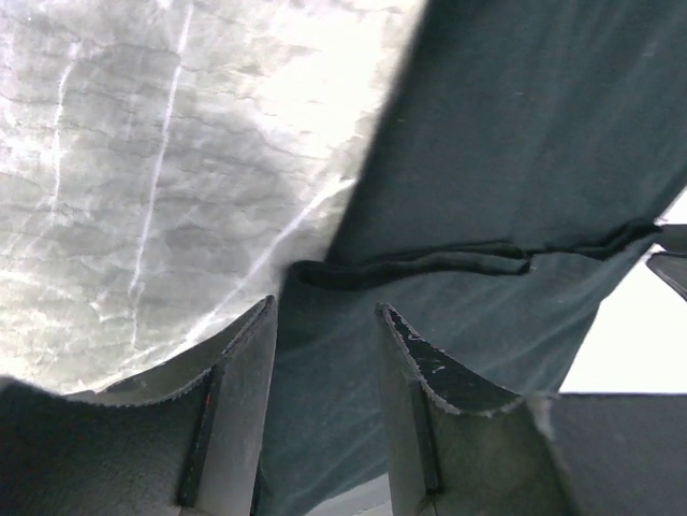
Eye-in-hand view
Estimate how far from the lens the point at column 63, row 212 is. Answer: 0.11 m
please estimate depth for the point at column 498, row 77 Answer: 0.15 m
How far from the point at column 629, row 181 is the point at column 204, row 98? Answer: 0.25 m
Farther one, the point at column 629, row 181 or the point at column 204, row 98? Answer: the point at column 629, row 181
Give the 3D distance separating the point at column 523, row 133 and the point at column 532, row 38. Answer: 0.04 m
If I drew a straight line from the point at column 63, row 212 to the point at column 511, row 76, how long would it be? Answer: 0.15 m
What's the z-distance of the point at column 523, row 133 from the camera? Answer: 0.18 m
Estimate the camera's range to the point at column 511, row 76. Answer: 0.16 m
